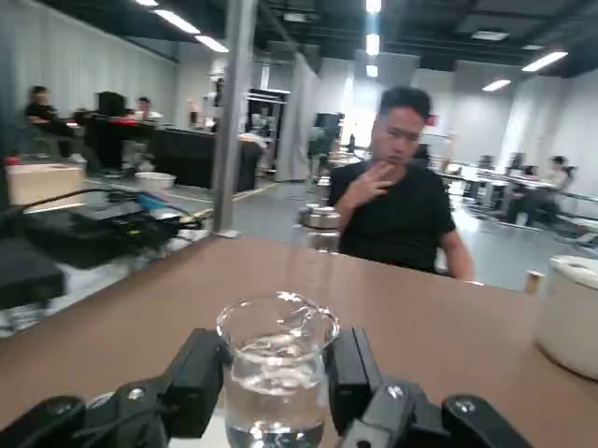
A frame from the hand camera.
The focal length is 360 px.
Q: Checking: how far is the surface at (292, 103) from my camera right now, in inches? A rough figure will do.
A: approx. 257 in
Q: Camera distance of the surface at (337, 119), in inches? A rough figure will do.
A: approx. 259 in
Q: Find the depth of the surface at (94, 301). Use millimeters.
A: approx. 486 mm
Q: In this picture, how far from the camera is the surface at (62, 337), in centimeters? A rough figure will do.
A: approx. 40 cm
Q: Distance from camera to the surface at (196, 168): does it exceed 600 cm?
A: no
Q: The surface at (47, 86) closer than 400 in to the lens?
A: yes
